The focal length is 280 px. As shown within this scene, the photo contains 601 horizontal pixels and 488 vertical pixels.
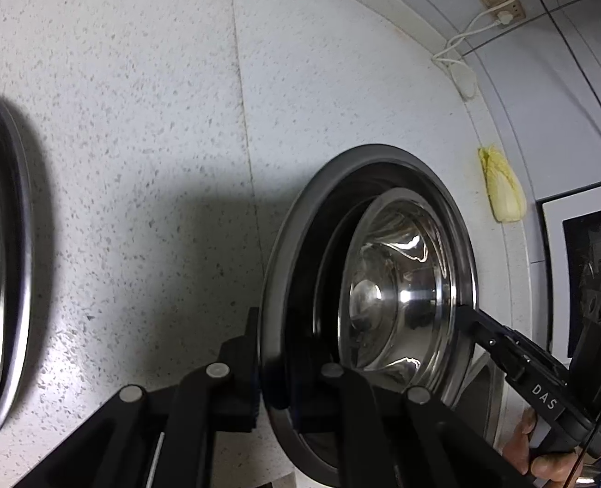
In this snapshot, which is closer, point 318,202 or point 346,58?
point 318,202

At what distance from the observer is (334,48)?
0.814ft

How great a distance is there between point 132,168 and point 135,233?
0.118 feet

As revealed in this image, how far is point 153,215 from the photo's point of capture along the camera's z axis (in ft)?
0.43

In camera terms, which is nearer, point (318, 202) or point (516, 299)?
point (318, 202)

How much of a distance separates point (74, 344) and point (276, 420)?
10.0cm

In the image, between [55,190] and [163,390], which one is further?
[55,190]

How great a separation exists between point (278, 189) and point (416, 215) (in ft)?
0.29

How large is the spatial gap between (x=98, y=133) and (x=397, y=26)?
20.91 inches

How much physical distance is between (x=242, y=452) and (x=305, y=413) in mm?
111

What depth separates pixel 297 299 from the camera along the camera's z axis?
0.345 ft

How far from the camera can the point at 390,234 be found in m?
0.16

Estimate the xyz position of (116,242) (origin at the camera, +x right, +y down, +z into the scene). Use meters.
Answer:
(-0.090, 0.000, 0.118)

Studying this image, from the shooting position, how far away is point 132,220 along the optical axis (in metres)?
0.12

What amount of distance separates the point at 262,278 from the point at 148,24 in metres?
0.20

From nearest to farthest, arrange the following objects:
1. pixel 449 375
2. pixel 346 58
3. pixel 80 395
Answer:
pixel 80 395 → pixel 449 375 → pixel 346 58

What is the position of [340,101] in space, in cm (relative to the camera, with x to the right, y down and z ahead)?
(3.8, -12.8, 23.1)

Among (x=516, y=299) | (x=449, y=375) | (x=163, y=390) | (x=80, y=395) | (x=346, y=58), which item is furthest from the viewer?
(x=516, y=299)

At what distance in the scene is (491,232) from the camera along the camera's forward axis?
1.369ft

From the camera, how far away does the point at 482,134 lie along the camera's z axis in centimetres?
47.6

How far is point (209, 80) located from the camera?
0.16 m

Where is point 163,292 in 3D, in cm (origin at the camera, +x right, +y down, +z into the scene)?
(-6.8, 2.4, 12.8)

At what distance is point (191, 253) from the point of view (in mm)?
140
